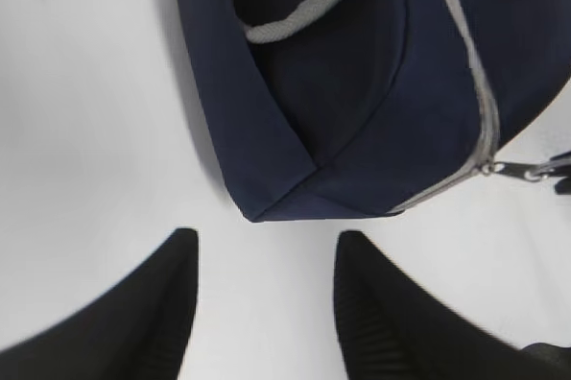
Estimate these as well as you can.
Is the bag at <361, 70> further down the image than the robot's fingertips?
no
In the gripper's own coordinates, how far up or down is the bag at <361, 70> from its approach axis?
up by 3.7 cm
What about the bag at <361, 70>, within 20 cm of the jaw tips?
yes
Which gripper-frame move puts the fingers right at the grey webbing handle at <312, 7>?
right by 1.9 cm, then up by 6.0 cm, then forward by 12.6 cm
